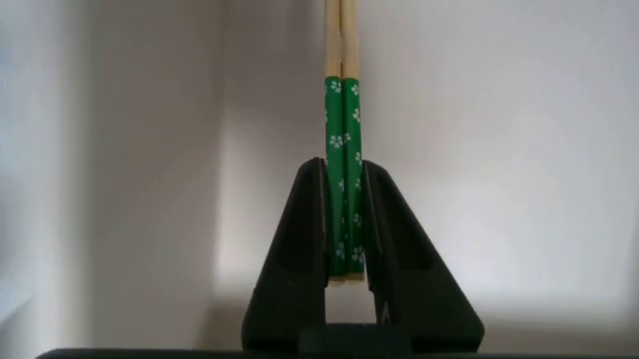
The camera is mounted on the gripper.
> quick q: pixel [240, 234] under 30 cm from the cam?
yes
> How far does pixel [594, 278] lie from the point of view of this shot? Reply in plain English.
From where the picture was taken, pixel [594, 278] is about 22.9 cm away.
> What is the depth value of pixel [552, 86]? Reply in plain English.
The photo places pixel [552, 86] at a depth of 21.2 cm.
